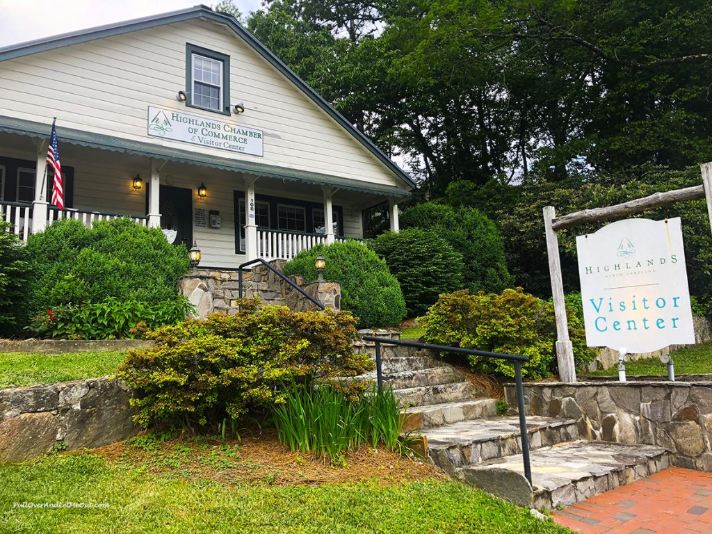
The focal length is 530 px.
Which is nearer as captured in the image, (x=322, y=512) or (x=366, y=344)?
(x=322, y=512)

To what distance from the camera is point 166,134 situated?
1153 cm

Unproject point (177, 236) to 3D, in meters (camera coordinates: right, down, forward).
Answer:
(-4.14, -0.70, 12.27)

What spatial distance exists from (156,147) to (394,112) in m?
13.4

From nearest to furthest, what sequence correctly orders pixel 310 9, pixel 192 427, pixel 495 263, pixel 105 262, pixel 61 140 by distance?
pixel 192 427, pixel 105 262, pixel 61 140, pixel 495 263, pixel 310 9

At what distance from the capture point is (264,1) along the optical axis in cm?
2745

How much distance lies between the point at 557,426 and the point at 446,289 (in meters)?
6.79

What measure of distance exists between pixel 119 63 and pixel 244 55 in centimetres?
314

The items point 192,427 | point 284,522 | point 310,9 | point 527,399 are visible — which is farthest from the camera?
point 310,9

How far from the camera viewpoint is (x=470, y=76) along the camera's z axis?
19031mm

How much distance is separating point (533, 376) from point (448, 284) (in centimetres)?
568

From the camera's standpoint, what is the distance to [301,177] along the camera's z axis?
12430 millimetres

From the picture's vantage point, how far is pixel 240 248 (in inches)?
516

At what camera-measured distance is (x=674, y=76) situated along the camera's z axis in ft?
54.0

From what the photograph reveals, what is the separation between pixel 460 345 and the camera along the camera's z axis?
21.8 feet

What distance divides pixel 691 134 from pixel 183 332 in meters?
17.3

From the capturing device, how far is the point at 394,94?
2223 cm

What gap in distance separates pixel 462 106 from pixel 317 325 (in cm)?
2020

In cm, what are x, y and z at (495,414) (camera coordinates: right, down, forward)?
(154, 163, 585)

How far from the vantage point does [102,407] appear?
14.5 feet

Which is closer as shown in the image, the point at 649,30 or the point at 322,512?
the point at 322,512

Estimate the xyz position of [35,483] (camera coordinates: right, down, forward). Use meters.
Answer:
(-2.17, 1.46, 3.57)
